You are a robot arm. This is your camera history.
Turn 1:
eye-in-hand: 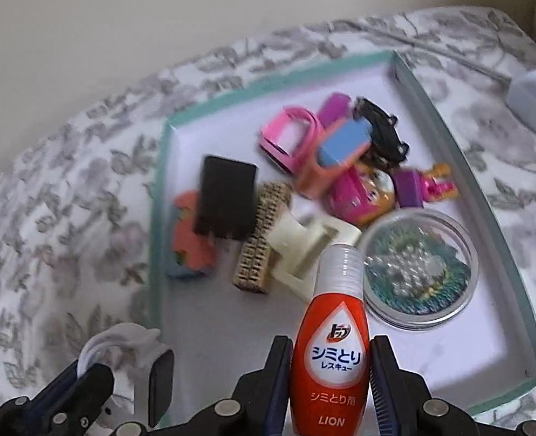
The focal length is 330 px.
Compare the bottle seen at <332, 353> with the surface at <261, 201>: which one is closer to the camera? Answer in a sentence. The bottle seen at <332, 353> sits closer.
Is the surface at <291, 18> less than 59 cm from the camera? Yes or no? yes
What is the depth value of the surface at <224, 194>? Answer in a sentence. The depth is 22.3 cm.
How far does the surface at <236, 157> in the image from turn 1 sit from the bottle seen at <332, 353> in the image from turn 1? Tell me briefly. Around 21.5 cm, point to point.
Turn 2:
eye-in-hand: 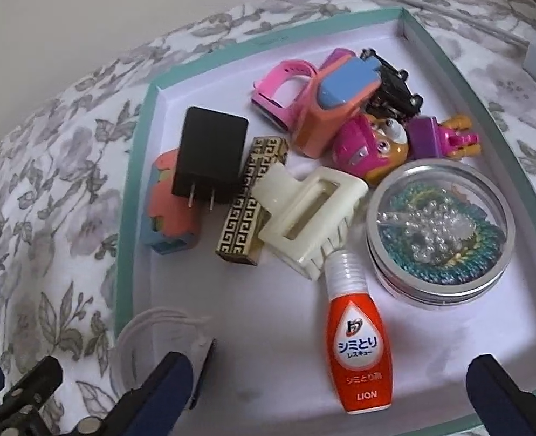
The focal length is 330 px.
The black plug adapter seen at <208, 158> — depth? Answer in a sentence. I'd say 18.6 cm.
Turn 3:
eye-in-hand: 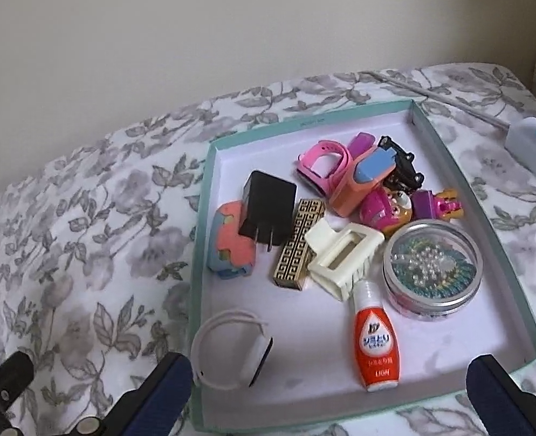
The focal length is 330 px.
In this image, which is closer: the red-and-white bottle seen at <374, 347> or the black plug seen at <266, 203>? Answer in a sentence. The red-and-white bottle is closer.
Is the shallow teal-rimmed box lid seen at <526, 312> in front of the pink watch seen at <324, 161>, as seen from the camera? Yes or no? yes
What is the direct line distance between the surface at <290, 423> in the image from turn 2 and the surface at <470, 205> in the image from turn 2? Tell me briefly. roughly 13.3 cm
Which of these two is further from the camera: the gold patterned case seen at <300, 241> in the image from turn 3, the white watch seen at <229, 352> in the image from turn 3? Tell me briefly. Farther: the gold patterned case
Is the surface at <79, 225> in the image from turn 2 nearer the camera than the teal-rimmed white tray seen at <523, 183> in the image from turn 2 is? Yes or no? no
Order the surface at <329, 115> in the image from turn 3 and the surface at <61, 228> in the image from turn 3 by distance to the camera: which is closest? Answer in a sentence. The surface at <329, 115> in the image from turn 3 is in front.
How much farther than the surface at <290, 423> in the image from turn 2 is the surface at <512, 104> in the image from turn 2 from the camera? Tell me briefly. Roughly 4.4 cm farther from the camera.
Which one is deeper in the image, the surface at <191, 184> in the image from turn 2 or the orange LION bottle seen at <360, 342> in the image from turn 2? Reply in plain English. Looks like the surface at <191, 184> in the image from turn 2.
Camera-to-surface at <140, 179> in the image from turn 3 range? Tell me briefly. Maybe 41.4 cm.
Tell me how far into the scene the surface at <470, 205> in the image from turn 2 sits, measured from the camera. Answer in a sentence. It's about 12.7 cm away.
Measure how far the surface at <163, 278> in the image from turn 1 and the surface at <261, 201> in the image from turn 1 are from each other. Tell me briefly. Somewhere around 9.1 cm.
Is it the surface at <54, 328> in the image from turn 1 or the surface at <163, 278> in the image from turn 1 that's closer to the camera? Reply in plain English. The surface at <163, 278> in the image from turn 1, I think.
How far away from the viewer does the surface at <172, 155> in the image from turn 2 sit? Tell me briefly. About 21.8 cm from the camera.
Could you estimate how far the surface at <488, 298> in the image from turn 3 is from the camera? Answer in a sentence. Its depth is about 19.2 cm.
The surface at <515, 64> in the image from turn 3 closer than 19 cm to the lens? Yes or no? no
